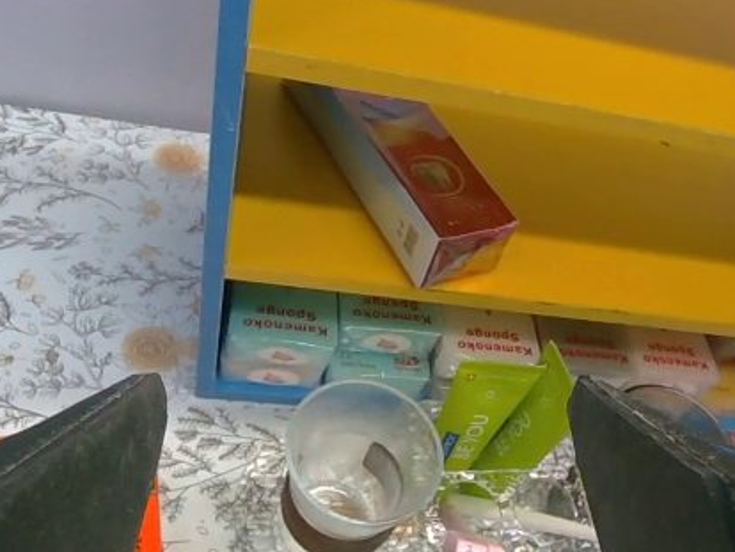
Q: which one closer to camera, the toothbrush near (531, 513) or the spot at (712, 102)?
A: the spot at (712, 102)
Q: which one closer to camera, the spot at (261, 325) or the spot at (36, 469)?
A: the spot at (36, 469)
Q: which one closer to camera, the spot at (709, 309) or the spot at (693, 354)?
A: the spot at (709, 309)
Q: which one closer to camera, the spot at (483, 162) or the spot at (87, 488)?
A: the spot at (87, 488)
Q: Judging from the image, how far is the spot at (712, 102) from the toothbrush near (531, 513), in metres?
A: about 0.232 meters
